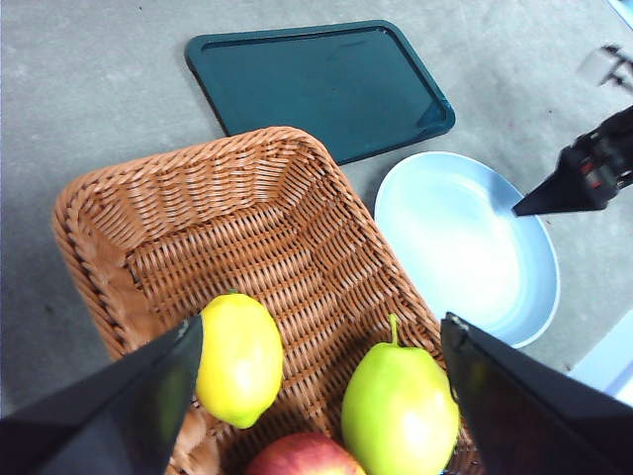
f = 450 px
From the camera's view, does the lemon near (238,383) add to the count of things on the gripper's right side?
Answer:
no
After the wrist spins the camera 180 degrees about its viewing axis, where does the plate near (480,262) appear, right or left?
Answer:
left
